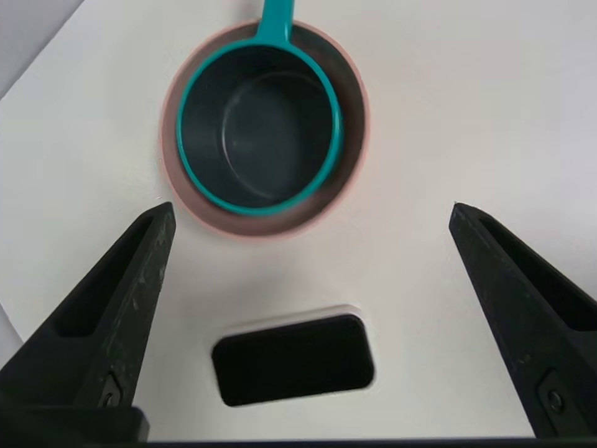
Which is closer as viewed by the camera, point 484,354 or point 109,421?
point 109,421

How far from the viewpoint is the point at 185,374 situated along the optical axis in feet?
1.184

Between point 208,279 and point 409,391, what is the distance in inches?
7.47

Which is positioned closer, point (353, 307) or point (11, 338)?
point (353, 307)

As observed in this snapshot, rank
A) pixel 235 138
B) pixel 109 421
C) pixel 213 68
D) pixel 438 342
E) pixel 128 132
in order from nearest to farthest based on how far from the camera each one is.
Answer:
pixel 109 421
pixel 213 68
pixel 438 342
pixel 235 138
pixel 128 132

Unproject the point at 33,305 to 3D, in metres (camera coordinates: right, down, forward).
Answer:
(-0.279, 0.085, 0.407)

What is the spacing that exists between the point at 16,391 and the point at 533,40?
1.166 feet

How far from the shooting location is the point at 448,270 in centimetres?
30.7

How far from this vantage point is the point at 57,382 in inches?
2.49

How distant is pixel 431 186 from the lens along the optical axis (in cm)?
31.1

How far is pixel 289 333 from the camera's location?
0.304m

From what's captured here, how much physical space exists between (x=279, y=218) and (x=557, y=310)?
21.6 cm

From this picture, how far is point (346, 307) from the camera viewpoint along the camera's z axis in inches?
12.75

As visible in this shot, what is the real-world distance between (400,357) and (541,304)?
0.807 ft

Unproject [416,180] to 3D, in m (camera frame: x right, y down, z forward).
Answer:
(0.091, -0.033, 0.314)

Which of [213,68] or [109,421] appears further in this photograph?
[213,68]

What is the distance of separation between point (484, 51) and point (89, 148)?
36.4 centimetres

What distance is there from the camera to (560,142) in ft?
0.950

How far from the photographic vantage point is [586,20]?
0.287m

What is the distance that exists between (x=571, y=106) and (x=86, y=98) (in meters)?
0.423

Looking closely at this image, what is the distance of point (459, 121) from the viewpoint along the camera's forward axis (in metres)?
0.307

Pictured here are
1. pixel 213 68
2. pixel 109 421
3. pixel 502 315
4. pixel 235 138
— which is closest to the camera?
pixel 109 421

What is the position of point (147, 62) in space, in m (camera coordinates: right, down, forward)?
(-0.145, -0.155, 0.378)
